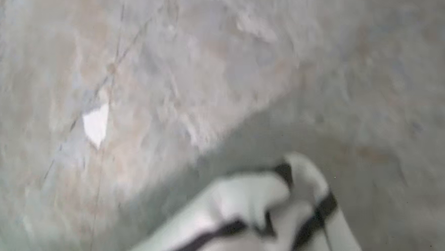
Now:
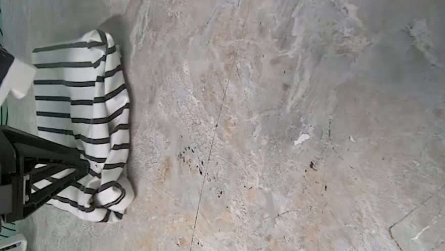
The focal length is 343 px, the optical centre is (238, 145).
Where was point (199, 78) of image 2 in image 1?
[50, 246]
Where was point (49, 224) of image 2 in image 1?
out of view
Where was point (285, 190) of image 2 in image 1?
out of view
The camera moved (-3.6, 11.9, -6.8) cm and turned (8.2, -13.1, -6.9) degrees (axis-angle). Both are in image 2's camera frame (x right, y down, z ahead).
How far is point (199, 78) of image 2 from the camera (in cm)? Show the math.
Same point in image 1: (50, 246)
Lens distortion: small, but non-square pixels can throw off triangulation
Depth ≈ 26.7 cm
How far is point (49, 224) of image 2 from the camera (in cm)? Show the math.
Same point in image 1: out of view, so can't triangulate
Depth ≈ 48.0 cm
